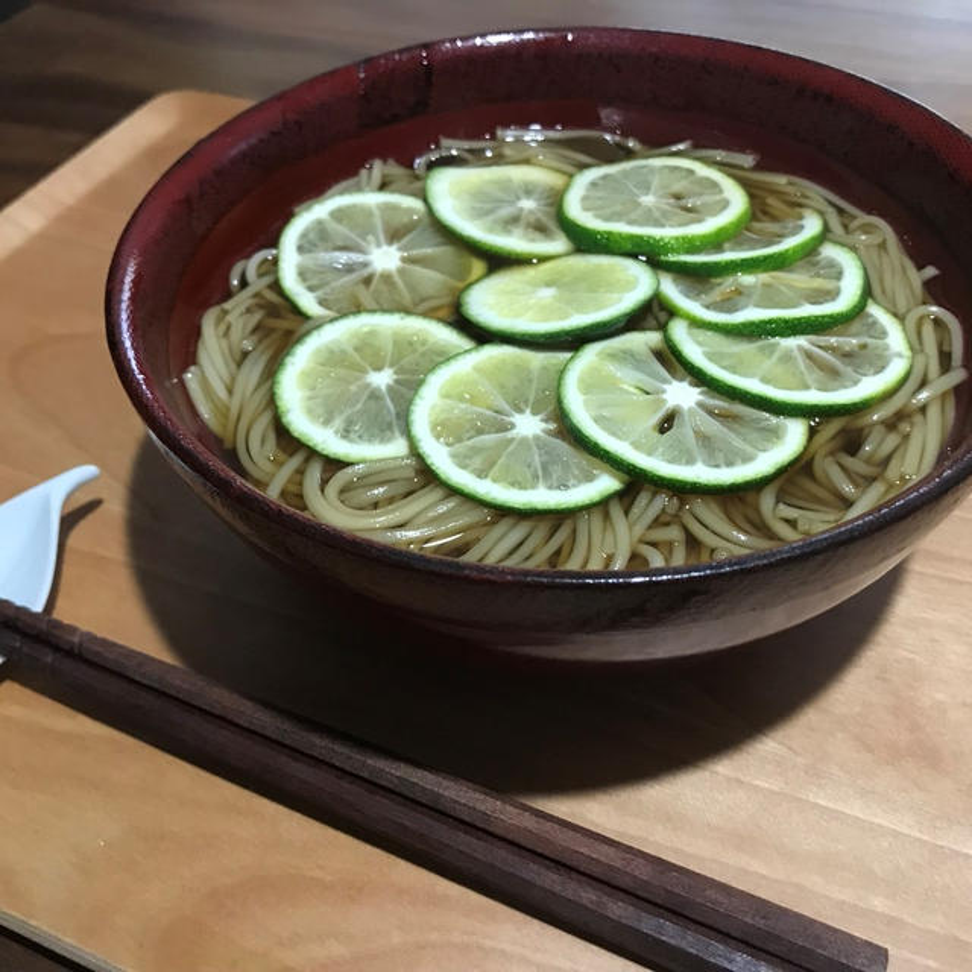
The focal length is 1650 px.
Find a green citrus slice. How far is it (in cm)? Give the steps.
Position in the image: (799, 365)
Opposite edges: (681, 362), (908, 365)
Span in the image = √((908 - 681)² + (365 - 362)²) = 227 px
Actual span ≈ 4.5 cm
Distance from the camera = focal length · actual span / span in the image = 1650 · 4.5 / 227 = 32.7 cm
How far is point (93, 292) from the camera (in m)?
0.418
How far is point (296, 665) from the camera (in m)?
0.325
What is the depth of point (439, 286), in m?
0.359
